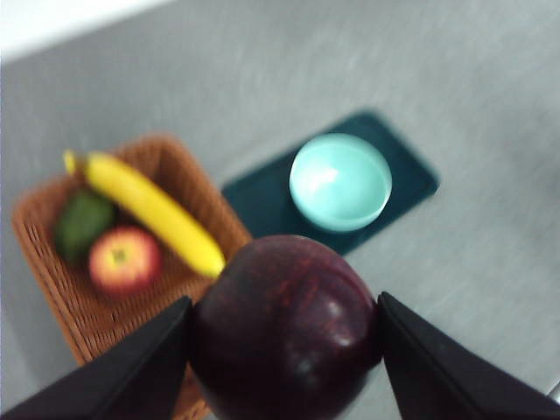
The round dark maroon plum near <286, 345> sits 24 mm from the gripper's fingertips.
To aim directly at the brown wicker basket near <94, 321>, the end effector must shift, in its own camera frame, down.
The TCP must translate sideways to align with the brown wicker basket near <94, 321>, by 196 mm to the left.
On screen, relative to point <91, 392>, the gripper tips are higher.
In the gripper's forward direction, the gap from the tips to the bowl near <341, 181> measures 403 mm.
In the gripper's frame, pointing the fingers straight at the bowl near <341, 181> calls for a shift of 72 mm to the right and 77 mm down.
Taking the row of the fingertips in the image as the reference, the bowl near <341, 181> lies above it.
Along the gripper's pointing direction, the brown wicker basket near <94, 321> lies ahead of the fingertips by 235 mm.
